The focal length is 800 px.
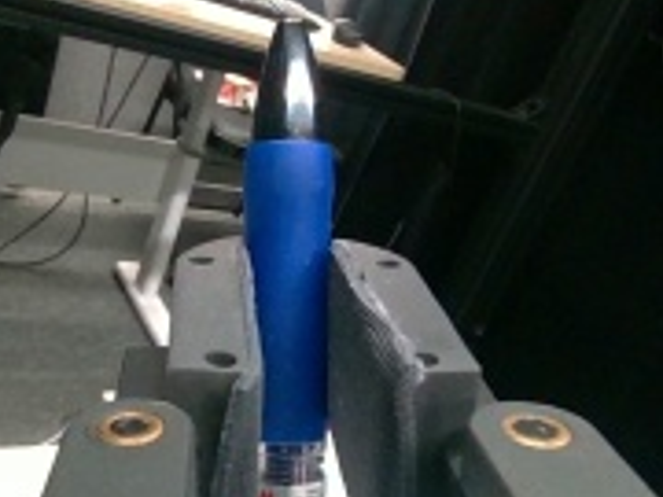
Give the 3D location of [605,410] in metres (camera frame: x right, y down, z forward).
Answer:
(0.403, 0.244, 1.231)

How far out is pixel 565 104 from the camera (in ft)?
4.143

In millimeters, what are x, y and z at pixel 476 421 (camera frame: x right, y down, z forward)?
(13, 16, 76)

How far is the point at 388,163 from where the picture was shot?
1342mm

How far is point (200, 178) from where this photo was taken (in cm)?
230.3

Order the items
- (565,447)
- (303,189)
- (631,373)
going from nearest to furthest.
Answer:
1. (565,447)
2. (303,189)
3. (631,373)

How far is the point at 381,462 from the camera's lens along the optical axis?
0.272 feet

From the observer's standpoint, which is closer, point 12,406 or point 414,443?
point 414,443

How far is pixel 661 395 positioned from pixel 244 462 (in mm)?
1201

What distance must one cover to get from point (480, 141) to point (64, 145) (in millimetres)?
781

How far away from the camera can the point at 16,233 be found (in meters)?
1.853

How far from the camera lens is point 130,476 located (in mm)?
64

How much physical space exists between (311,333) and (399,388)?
0.099 feet

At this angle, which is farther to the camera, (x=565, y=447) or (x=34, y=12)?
(x=34, y=12)

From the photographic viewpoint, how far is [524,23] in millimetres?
1254

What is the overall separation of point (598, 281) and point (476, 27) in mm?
425

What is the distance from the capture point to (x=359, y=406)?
9.2cm

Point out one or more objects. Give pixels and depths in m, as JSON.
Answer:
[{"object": "blue pen", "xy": [289, 259], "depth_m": 0.110}]
